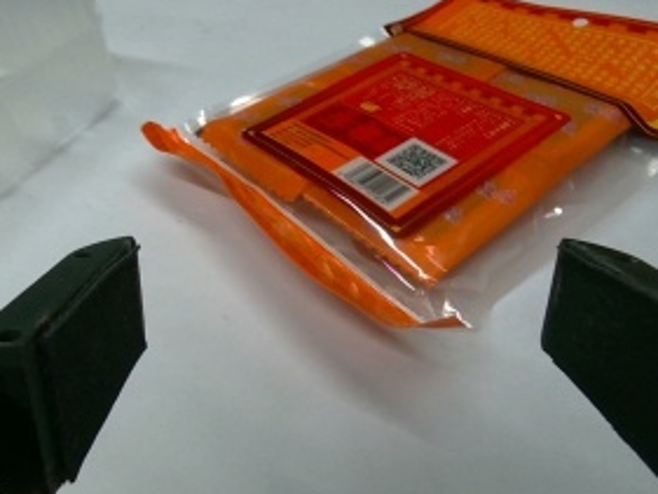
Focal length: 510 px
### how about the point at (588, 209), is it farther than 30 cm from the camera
no

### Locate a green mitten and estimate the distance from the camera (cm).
I'd need a view that shows the green mitten, and this one doesn't.

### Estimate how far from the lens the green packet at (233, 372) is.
I don't see a green packet.

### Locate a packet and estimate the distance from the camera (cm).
(436, 141), 22.5 cm

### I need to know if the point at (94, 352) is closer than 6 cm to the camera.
no

